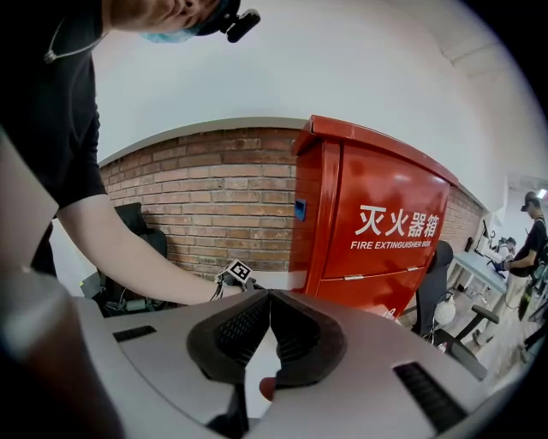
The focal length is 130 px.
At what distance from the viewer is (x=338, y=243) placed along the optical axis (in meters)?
0.172

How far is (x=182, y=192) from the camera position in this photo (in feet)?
1.845

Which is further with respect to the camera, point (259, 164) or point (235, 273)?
point (259, 164)

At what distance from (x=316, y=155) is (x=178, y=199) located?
68.1 centimetres

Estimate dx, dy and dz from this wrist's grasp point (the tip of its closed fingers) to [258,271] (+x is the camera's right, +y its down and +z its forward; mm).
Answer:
(-76, 209, 561)

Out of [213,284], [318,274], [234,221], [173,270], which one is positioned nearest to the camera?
[318,274]

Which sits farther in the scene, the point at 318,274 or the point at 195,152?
the point at 195,152

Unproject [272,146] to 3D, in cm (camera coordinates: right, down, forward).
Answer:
(-0.4, -32.7, 51.1)

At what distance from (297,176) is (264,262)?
19.90 inches

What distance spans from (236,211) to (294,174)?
1.023ft

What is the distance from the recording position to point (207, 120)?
0.357 metres

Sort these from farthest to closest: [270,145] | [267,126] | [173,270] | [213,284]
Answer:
[270,145] → [267,126] → [213,284] → [173,270]

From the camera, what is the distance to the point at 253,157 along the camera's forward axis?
0.524m

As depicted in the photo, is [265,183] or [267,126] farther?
[265,183]

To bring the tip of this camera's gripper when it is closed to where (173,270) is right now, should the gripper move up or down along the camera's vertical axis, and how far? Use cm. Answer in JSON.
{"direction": "down", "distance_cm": 5.6}

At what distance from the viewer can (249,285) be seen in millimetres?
331

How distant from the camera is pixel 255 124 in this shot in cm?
41.9

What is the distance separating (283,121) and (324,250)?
45.0cm

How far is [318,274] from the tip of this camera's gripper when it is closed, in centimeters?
11.4

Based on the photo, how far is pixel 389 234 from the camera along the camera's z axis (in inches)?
6.53

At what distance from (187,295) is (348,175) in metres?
0.380

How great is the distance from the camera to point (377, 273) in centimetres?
18.8

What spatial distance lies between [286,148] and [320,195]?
45.7 centimetres

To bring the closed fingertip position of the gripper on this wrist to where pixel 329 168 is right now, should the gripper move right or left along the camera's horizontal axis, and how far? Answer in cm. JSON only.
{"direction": "right", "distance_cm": 7.5}

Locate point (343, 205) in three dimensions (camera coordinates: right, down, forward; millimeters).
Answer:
(91, -22, 156)

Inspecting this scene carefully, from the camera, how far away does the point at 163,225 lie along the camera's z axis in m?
0.608

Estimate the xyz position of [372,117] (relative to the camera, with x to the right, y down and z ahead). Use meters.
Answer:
(0.372, -0.399, 0.340)
